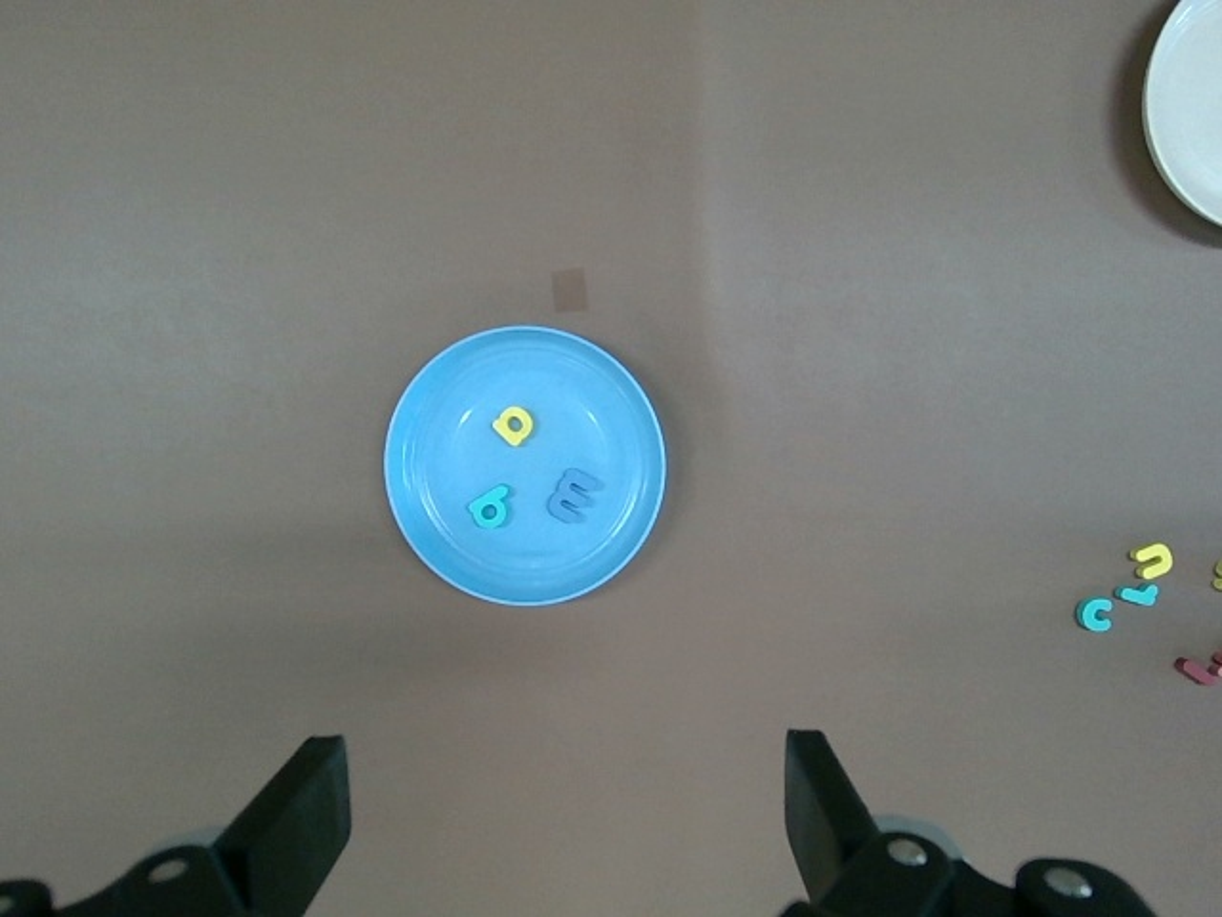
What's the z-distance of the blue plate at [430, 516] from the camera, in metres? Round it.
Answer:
0.54 metres.
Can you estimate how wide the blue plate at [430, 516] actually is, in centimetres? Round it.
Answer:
20 centimetres.
